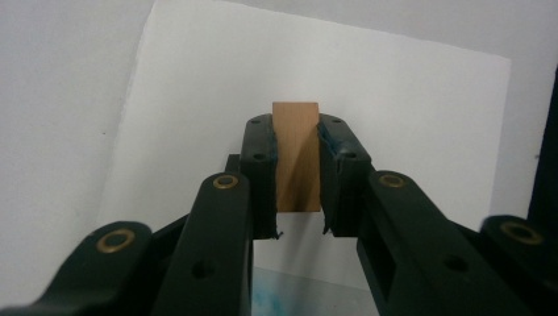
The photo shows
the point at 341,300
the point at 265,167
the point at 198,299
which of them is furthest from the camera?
the point at 341,300

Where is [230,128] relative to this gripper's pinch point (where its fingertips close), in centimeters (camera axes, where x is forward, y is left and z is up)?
(0.6, 2.4, 0.7)

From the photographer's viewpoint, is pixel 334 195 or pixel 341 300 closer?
pixel 334 195

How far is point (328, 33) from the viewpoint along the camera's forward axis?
4.58 inches

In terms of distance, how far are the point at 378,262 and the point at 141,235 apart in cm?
5.9

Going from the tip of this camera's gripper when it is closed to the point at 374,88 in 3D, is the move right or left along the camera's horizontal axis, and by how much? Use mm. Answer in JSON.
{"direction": "right", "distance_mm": 34}

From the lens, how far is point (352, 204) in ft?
0.28

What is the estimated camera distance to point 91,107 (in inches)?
4.51

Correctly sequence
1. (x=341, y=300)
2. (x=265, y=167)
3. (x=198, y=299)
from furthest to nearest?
(x=341, y=300) > (x=265, y=167) > (x=198, y=299)

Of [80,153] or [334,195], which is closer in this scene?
[334,195]

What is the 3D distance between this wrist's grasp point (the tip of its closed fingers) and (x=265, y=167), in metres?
0.03

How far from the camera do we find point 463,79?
11.5 cm

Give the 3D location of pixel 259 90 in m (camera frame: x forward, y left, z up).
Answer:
(0.115, 0.008, 0.027)

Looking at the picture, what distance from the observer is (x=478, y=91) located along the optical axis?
0.376ft

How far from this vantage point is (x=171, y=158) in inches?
4.44

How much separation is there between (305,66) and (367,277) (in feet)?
0.26

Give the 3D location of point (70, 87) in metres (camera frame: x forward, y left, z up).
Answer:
(0.115, 0.085, 0.029)

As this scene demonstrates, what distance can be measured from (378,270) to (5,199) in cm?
13.9

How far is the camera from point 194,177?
0.11 meters

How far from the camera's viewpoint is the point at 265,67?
115mm

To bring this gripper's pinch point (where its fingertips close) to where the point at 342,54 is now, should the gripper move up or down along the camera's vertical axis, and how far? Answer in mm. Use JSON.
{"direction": "up", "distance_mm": 37}

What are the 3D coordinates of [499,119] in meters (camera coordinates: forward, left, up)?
(0.114, -0.088, 0.016)

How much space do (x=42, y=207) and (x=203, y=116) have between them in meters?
0.07

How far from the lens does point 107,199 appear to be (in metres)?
0.11

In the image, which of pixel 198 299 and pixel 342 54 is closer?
pixel 198 299

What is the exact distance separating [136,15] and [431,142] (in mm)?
131

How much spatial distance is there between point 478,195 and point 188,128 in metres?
0.12
